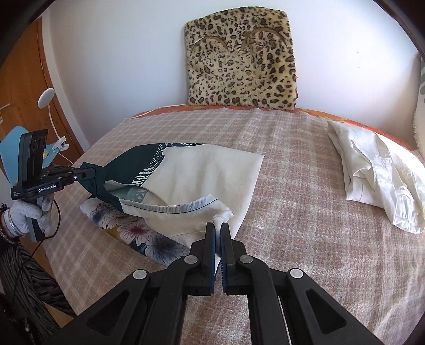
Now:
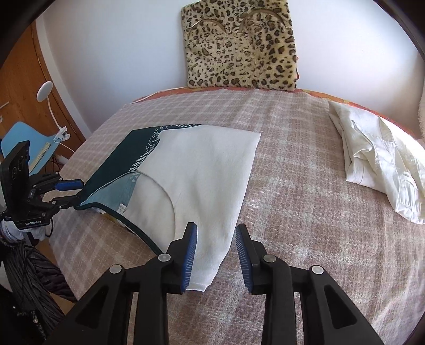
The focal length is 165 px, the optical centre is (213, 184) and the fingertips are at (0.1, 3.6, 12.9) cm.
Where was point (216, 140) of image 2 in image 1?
[220, 160]
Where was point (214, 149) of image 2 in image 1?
[218, 169]
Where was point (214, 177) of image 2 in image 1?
[218, 197]
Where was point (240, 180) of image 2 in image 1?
[246, 201]
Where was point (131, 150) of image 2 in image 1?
[133, 165]
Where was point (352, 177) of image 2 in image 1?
[351, 196]
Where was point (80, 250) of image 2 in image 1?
[80, 266]
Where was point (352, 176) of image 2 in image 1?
[352, 195]
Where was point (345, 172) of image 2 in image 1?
[345, 191]
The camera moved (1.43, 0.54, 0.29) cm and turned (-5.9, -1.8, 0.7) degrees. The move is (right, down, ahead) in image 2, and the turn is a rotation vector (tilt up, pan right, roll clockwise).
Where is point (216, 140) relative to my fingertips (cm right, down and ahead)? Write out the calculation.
Match in image 1: (220, 160)
Lens distortion: small
With the camera's turn undone = (220, 160) rotated by (5.9, 1.8, -0.7) degrees = (225, 142)
Disparity in x = 225 - 216 = 9 px, too small to triangulate
Depth ≈ 24.4 cm
Right of the camera ≈ 0.4 cm
Down from the camera ≈ -6.8 cm
From the fingertips = (right, down, depth) - fingertips = (0.4, -6.8, 24.4) - (0.1, 3.6, 12.9) = (0.3, -10.4, 11.5) cm
Between the fingers? no
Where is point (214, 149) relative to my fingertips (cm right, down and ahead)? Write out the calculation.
Match in image 1: (218, 169)
Lens distortion: small
With the camera's turn undone = (218, 169) rotated by (5.9, 1.8, -0.7) degrees = (223, 152)
Disparity in x = 223 - 214 = 9 px, too small to triangulate
Depth ≈ 23.1 cm
Right of the camera = (x - centre x) * depth / focal length = (214 - 213) * 23.1 / 165 = 0.1 cm
Down from the camera = (y - centre y) * depth / focal length = (149 - 184) * 23.1 / 165 = -4.9 cm
From the fingertips = (right, down, depth) - fingertips = (0.1, -4.9, 23.1) - (0.1, 3.6, 12.9) = (0.0, -8.5, 10.2) cm
Between the fingers? no
